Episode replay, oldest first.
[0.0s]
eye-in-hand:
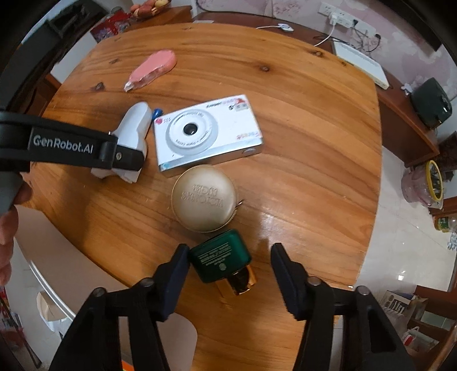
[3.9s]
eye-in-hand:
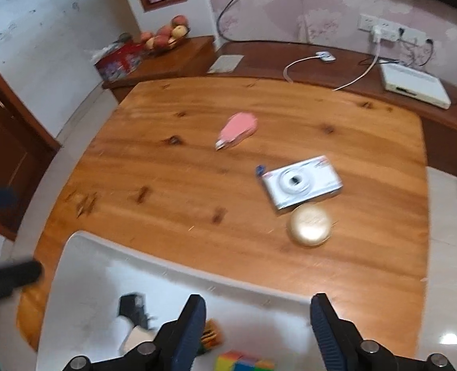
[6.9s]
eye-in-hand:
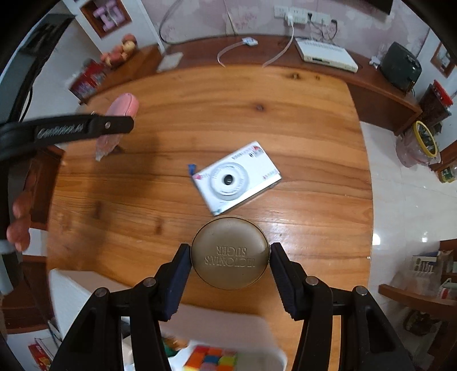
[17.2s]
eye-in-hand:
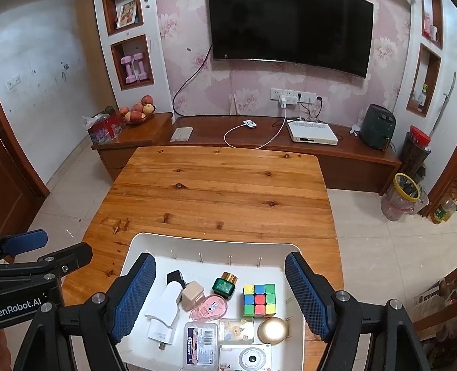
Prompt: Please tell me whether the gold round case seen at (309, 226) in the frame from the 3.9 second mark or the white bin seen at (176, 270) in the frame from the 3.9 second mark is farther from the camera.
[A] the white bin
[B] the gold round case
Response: B

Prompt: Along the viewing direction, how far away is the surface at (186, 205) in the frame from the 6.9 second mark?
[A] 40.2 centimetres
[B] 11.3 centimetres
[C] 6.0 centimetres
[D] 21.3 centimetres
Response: D

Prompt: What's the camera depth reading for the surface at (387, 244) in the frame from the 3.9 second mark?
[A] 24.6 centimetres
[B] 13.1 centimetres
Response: A

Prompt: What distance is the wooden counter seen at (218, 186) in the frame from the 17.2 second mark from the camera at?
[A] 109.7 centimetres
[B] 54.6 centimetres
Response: B

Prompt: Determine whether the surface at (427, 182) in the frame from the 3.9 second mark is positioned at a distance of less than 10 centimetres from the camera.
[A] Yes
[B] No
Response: B

